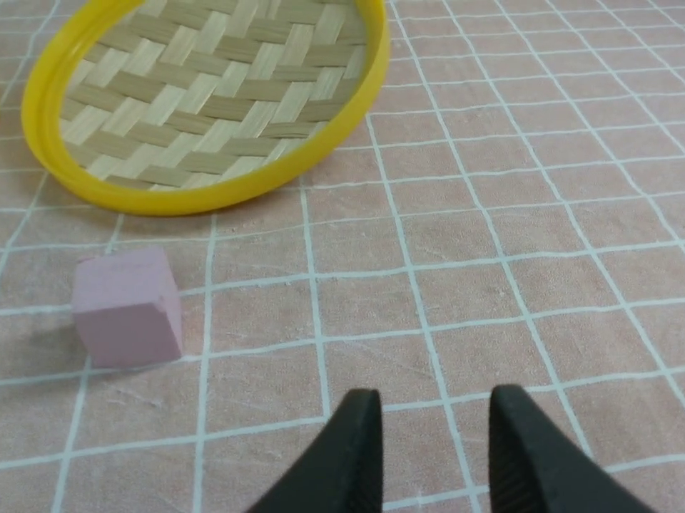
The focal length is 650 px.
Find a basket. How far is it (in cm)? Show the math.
Pixel: (196, 97)
Endpoints: (23, 107), (369, 107)
Size in the image = 369 - 23 = 346 px
True size ≈ 21.2 cm
Depth = focal length · true size / size in the image = 650 · 21.2 / 346 = 39.8 cm
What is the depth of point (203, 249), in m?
0.33
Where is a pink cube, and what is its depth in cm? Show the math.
Pixel: (126, 307)
Endpoints: (116, 254), (137, 366)
Size in the image = √((137 - 116)² + (366 - 254)²) = 114 px
True size ≈ 4.8 cm
Depth = focal length · true size / size in the image = 650 · 4.8 / 114 = 27.4 cm
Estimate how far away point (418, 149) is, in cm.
40.5
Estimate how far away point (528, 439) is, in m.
0.09
